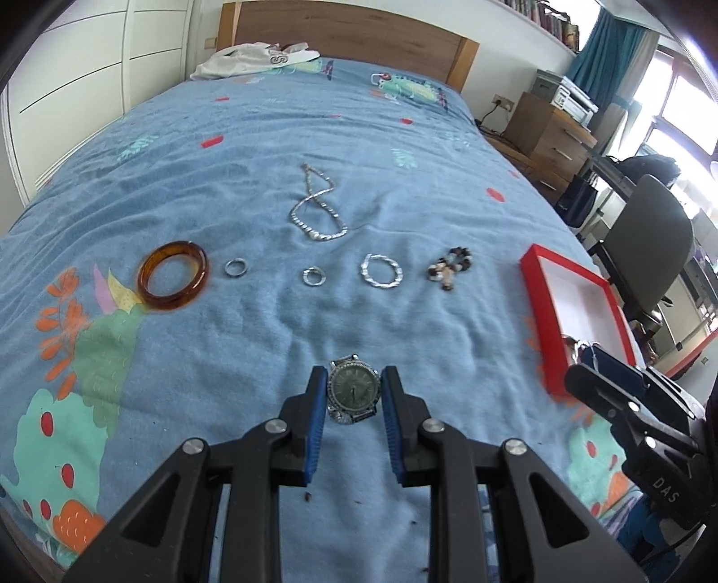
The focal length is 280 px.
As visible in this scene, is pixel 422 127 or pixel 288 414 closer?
pixel 288 414

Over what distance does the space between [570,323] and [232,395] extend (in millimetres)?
409

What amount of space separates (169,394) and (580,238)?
88.90 inches

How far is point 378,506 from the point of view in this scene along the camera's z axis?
15.0 centimetres

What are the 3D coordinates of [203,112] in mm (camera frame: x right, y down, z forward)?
(-367, -456, 469)

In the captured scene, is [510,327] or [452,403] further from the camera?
[510,327]

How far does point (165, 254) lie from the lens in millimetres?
222

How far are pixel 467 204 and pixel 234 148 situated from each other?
1.261 ft

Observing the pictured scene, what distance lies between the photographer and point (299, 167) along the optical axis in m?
0.349

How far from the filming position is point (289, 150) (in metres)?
0.380

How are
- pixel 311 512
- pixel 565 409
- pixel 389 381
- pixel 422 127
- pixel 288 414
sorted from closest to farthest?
pixel 288 414, pixel 389 381, pixel 311 512, pixel 565 409, pixel 422 127

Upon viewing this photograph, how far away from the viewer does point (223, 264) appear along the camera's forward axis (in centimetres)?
23.3

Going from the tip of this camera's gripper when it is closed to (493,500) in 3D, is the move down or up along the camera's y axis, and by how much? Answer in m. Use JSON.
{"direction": "down", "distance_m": 0.025}

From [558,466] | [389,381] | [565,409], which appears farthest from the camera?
[565,409]

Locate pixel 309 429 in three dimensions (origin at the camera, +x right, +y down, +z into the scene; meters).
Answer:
(-0.014, 0.040, 0.078)

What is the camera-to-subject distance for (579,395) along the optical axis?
10.8 centimetres

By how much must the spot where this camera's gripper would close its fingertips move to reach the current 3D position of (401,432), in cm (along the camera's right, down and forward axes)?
(1.4, 0.4, -5.5)

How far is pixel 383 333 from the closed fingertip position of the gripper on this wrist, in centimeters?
10.1

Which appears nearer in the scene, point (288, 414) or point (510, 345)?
point (288, 414)

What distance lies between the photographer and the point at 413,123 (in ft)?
2.210

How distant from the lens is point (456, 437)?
0.071 metres

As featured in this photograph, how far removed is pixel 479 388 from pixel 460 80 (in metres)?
1.842

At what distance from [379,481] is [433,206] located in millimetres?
344

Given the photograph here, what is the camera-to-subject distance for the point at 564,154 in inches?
47.73

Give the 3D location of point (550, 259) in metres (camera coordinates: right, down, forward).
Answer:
(0.287, -0.062, 0.330)

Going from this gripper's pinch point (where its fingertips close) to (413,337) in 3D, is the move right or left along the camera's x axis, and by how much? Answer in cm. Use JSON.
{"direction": "right", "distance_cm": 4.9}

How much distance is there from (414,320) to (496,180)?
515 millimetres
